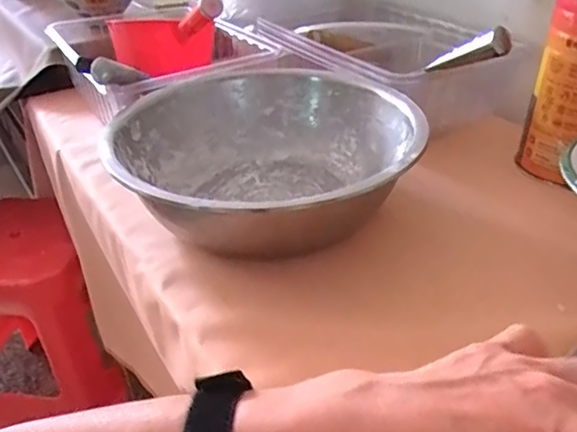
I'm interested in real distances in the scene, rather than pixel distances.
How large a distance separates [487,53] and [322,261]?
30.2cm

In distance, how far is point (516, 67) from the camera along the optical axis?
78.4cm

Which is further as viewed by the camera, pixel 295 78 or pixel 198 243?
pixel 295 78

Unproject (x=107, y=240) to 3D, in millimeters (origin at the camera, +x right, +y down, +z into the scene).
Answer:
(-210, 29, 622)

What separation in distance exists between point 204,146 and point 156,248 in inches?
7.43

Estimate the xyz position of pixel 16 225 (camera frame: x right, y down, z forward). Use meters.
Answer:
(-0.526, 0.019, 1.039)

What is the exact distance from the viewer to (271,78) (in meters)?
0.740

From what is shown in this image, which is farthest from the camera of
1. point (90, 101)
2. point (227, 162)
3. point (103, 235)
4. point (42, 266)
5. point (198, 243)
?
point (42, 266)

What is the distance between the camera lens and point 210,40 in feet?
3.041

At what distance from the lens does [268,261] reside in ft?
1.751

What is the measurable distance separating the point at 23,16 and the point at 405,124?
1.038 meters

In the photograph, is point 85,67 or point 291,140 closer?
point 85,67

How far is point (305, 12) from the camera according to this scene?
107.9 cm

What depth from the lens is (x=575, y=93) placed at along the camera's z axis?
23.63 inches

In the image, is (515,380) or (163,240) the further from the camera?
(163,240)

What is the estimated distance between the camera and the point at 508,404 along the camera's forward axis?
0.212m

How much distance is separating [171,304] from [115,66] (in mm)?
326

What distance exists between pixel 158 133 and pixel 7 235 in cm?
52.5

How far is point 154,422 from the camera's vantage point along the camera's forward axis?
0.748 ft

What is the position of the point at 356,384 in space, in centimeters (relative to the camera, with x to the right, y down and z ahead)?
(2.9, 7.1, 22.7)

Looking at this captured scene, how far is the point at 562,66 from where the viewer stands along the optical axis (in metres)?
0.599

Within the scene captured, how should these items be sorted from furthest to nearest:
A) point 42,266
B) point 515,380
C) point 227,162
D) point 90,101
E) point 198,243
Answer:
point 42,266 → point 90,101 → point 227,162 → point 198,243 → point 515,380

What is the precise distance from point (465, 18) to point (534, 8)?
0.383 feet
